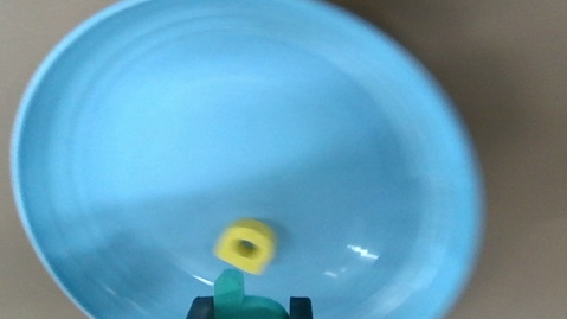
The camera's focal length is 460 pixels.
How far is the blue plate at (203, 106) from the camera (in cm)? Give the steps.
True size ≈ 18.9 cm
Opposite edges: (12, 150), (479, 188)
Size in pixels = √((479 − 12)² + (188 − 150)²) = 469 px
Depth = focal length × true size / size in pixels = 460 × 18.9 / 469 = 18.5 cm
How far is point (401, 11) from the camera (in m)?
0.17
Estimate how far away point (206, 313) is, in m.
0.15
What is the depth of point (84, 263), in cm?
22.2
